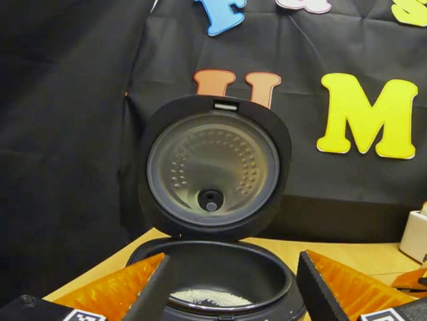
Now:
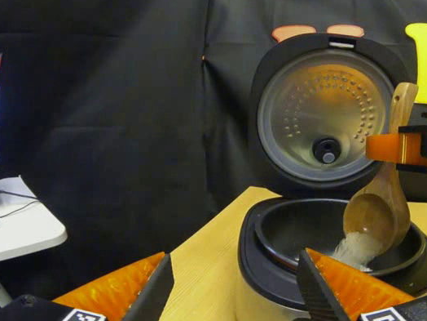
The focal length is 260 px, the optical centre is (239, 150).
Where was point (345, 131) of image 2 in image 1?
[228, 183]
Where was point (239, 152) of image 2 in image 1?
[144, 191]
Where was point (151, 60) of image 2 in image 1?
[77, 90]
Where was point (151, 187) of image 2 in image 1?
[65, 215]
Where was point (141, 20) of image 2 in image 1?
[75, 48]
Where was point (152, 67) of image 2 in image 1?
[77, 97]
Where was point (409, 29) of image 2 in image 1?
[325, 79]
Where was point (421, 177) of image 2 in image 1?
[327, 219]
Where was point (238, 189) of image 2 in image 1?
[146, 225]
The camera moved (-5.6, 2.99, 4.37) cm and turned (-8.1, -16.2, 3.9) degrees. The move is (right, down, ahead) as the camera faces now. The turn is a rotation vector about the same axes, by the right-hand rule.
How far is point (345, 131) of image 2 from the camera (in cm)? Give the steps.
Match in image 1: (228, 183)
Lens distortion: too large to triangulate
Depth by eye: about 35.9 cm
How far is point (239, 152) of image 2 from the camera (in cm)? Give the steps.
Match in image 1: (144, 191)
Lens distortion: too large to triangulate
Depth by eye: about 98.2 cm
